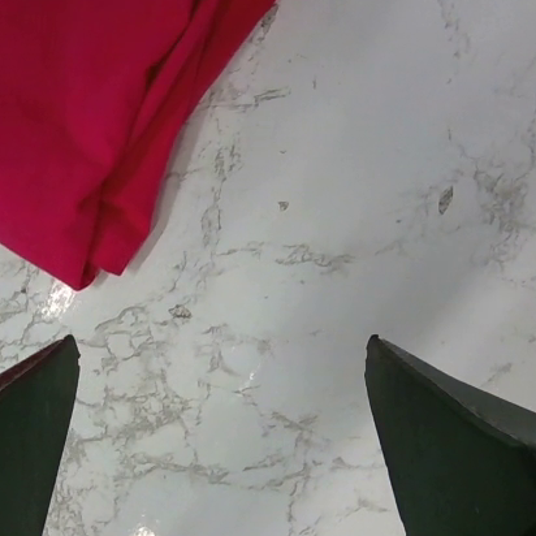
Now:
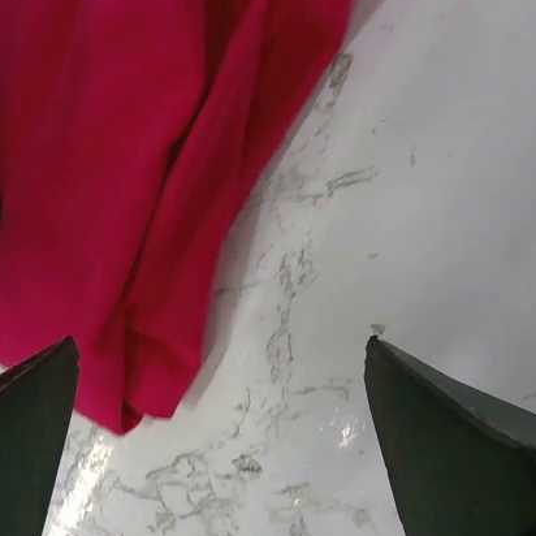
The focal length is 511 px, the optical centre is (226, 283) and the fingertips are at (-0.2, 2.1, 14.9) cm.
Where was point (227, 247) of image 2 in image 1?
[177, 142]
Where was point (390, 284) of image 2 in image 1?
[294, 172]
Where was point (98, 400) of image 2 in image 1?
[66, 252]
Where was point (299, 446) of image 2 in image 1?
[221, 296]
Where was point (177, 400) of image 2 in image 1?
[128, 258]
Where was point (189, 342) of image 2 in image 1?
[144, 214]
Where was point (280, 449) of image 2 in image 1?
[206, 299]
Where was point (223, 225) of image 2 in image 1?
[177, 125]
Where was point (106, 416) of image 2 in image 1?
[69, 273]
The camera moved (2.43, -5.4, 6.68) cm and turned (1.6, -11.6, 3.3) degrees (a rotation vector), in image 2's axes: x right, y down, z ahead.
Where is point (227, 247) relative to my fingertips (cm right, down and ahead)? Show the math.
Match in image 1: (177, 142)
Lens distortion: small
Without the rotation = (177, 142) rotated by (-1.6, 11.6, -3.3) degrees = (273, 157)
Shift in y = 157 - 247 = -90 px
Pixels from centre = 157 - 283 = -126 px
Depth = (focal length * move down - pixels from centre * move ahead) / shift = (511 * (-5.4) - (-126) * 6.68) / (-90) = (-2759.4 - (-841.68)) / (-90) = -1917.72 / (-90) = 21.3 cm
Right of the camera = (x - centre x) * depth / focal length = (227 - 226) * 21.3 / 511 = 0.0 cm
Down from the camera = (y - centre y) * depth / focal length = (247 - 283) * 21.3 / 511 = -1.5 cm
From the fingertips = (right, down, depth) - fingertips = (0.0, -1.5, 21.3) - (-0.2, 2.1, 14.9) = (0.2, -3.6, 6.4) cm
Would closing now pinch that exact spot? no
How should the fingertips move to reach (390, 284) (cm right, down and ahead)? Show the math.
Match in image 1: (294, 172)
Lens distortion: small
Without the rotation = (294, 172) rotated by (-1.6, 11.6, -3.3) degrees = (396, 175)
Shift in y = 175 - 284 = -109 px
Pixels from centre = 175 - 283 = -108 px
Depth = (focal length * move down - pixels from centre * move ahead) / shift = (511 * (-5.4) - (-108) * 6.68) / (-109) = (-2759.4 - (-721.44)) / (-109) = -2037.96 / (-109) = 18.7 cm
Right of the camera = (x - centre x) * depth / focal length = (390 - 226) * 18.7 / 511 = 6.0 cm
Down from the camera = (y - centre y) * depth / focal length = (284 - 283) * 18.7 / 511 = 0.0 cm
From the fingertips = (right, down, depth) - fingertips = (6.0, 0.0, 18.7) - (-0.2, 2.1, 14.9) = (6.2, -2.1, 3.8) cm
Would closing now pinch that exact spot? no
